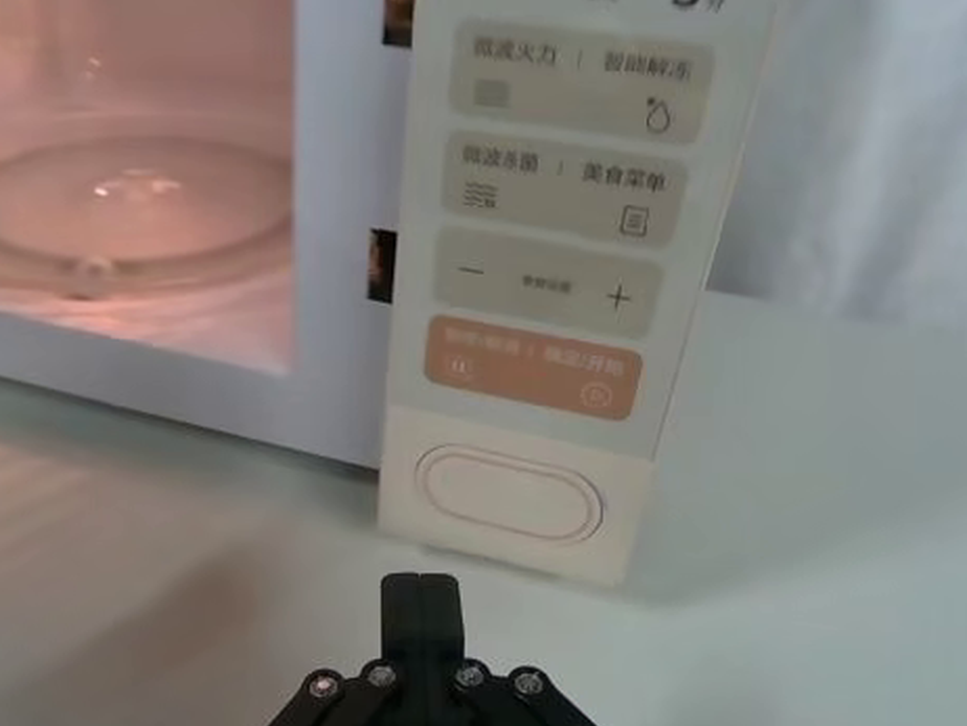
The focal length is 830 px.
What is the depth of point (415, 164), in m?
0.213
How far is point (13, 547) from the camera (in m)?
0.277
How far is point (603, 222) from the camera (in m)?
0.206
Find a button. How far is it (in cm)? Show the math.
Location: (509, 494)
Endpoints: (416, 472), (602, 516)
Apparent size = √((602 - 416)² + (516 - 472)²) = 191 px
True size ≈ 5.8 cm
Distance = focal length · true size / apparent size = 830 · 5.8 / 191 = 25.2 cm
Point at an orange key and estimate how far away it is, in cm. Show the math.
Location: (534, 369)
Endpoints: (428, 344), (634, 388)
Apparent size = √((634 - 428)² + (388 - 344)²) = 211 px
True size ≈ 5.8 cm
Distance = focal length · true size / apparent size = 830 · 5.8 / 211 = 22.8 cm
